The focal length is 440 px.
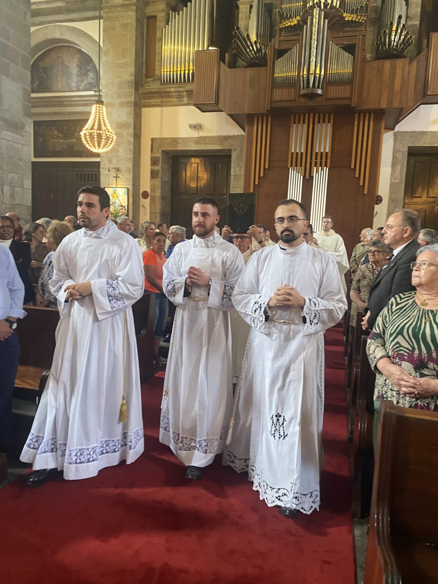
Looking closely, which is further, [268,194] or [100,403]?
[268,194]

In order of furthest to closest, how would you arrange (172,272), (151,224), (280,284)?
(151,224)
(172,272)
(280,284)

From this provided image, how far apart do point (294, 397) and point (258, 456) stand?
50cm

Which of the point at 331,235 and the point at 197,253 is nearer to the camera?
the point at 197,253

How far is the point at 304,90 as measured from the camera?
28.6 feet

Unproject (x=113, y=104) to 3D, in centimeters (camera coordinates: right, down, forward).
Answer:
(-267, -476, 1105)

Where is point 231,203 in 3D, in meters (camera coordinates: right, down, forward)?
(0.13, -0.90, 4.42)

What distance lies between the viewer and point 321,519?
2.63 metres

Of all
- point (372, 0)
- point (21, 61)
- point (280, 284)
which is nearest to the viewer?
point (280, 284)

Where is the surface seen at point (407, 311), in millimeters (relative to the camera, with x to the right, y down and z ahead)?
(1011, 107, 2332)

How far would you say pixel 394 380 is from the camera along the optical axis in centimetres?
223

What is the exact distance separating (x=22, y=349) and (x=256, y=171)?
7.41m

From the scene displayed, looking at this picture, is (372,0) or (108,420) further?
(372,0)

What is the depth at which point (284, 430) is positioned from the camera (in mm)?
2734

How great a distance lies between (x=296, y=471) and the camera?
8.66ft

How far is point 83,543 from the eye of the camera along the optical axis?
7.70 ft

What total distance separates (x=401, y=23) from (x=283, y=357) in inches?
377

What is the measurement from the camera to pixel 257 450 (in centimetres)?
290

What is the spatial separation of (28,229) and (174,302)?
337 centimetres

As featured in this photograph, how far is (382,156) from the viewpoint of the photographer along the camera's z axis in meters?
9.99

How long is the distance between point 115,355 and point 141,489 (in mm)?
902

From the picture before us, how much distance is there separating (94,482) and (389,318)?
7.09ft

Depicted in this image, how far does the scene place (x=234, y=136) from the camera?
35.7 ft
